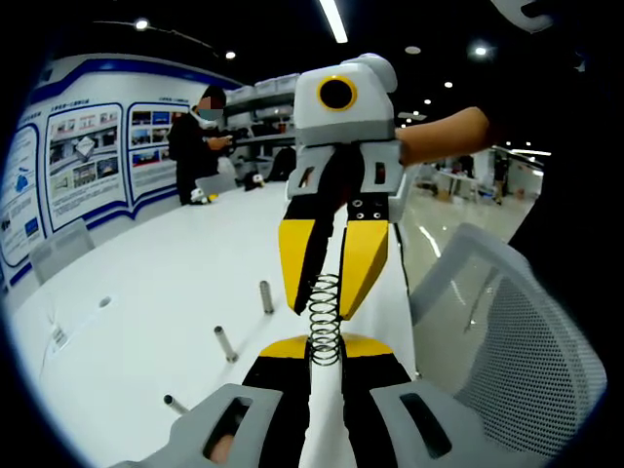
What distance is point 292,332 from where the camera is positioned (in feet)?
0.89

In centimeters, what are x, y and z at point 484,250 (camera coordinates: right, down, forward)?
(22.2, 1.5, 21.1)

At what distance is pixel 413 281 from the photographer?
157.5 cm

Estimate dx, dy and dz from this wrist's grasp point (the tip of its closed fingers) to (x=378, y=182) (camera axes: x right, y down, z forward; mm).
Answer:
(34, -93, 6)

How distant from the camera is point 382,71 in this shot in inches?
4.62

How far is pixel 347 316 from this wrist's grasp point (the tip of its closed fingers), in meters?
0.04

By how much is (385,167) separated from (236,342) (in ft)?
0.91

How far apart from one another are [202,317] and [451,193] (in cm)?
547.9

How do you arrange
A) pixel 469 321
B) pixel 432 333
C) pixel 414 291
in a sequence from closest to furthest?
pixel 469 321 < pixel 432 333 < pixel 414 291

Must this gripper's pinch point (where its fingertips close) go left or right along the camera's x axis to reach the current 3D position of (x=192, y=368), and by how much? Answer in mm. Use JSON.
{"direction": "left", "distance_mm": 168}

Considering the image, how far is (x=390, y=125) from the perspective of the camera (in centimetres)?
13.0

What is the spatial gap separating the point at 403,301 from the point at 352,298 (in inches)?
11.23

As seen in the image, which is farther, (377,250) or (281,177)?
(281,177)

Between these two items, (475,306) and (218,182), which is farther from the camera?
(218,182)

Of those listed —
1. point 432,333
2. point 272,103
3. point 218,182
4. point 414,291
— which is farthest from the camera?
point 272,103

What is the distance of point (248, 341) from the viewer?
251mm

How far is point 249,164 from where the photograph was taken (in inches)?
95.93

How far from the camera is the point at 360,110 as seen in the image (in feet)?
0.41

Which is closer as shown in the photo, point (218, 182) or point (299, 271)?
point (299, 271)

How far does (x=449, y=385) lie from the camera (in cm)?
16.2

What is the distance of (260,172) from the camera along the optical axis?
97.63 inches

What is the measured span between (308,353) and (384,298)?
0.28 meters

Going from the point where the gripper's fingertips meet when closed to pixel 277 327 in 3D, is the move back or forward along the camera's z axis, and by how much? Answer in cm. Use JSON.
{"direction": "forward", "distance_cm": 16.6}

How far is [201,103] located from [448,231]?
321.8 cm

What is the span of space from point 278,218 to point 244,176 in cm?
195.4

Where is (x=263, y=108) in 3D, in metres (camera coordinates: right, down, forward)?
(-0.799, -1.916, 2.533)

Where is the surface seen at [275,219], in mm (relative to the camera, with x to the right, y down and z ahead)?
(-157, -70, 749)
